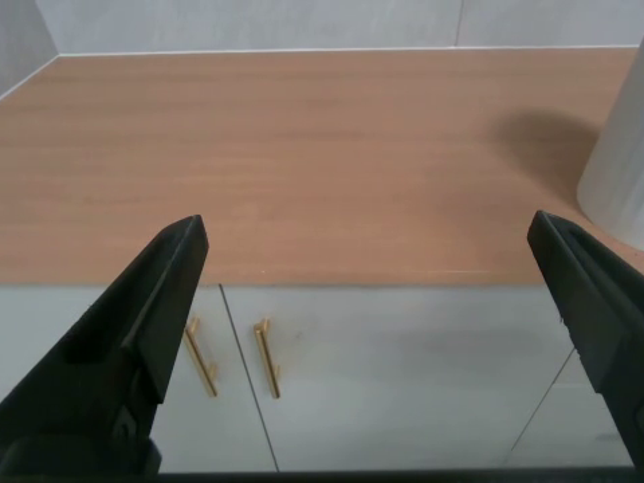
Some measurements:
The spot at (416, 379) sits 585 millimeters from the camera.
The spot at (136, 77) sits 805 millimeters from the camera.
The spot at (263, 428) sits 731 millimeters from the camera.
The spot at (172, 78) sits 796 millimeters from the camera.
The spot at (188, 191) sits 532 millimeters from the camera.
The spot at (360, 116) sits 666 millimeters from the camera.
